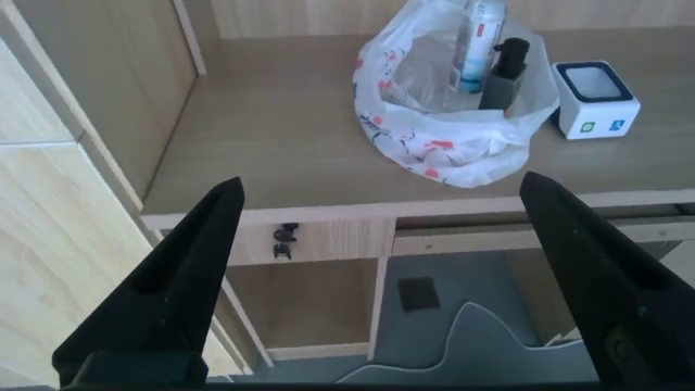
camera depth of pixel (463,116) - 438 millimetres
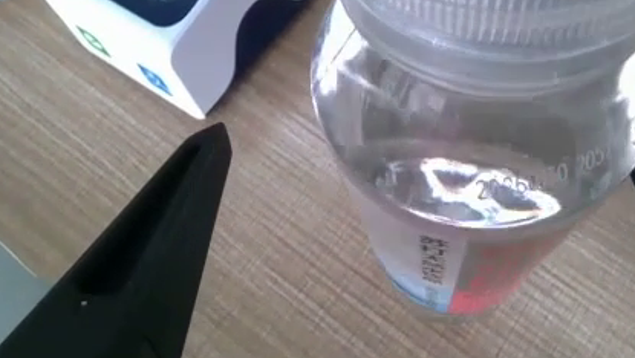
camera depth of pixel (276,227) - 238 millimetres
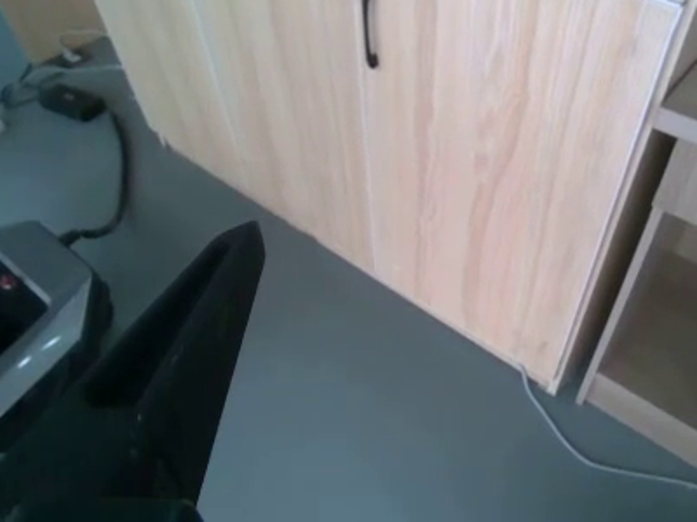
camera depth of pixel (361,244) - 1203 millimetres
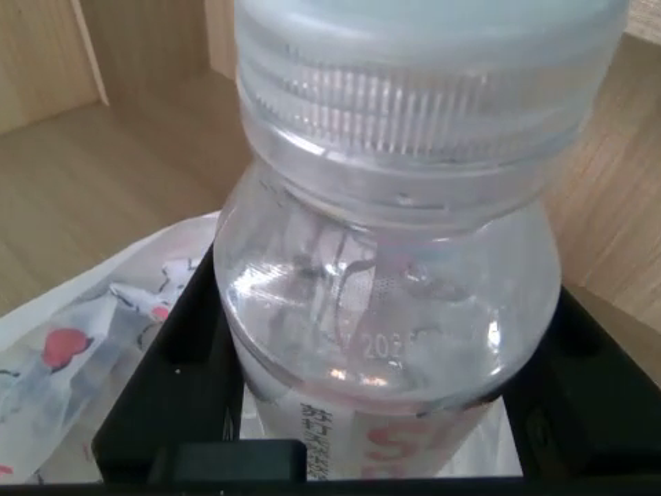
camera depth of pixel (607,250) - 335 millimetres
